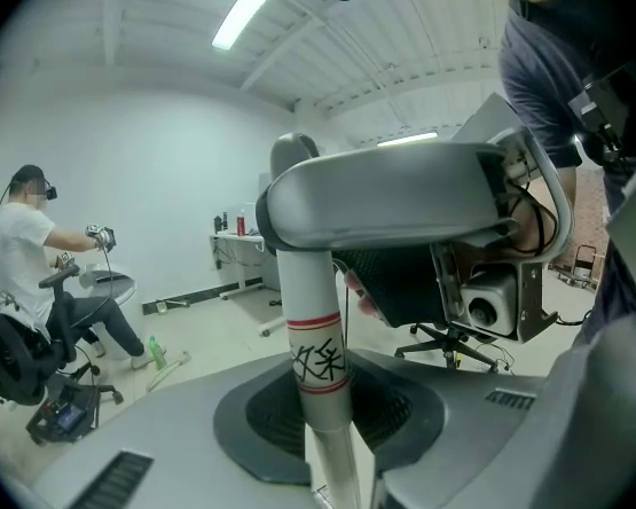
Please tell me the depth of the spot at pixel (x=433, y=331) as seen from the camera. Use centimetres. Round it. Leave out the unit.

102

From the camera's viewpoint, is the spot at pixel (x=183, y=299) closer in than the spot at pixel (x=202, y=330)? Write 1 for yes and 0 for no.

0

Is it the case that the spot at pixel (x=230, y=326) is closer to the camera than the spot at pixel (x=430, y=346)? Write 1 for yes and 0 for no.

0

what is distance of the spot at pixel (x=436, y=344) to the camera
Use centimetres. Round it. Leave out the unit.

85

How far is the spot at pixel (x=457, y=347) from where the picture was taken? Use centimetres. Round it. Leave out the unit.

78

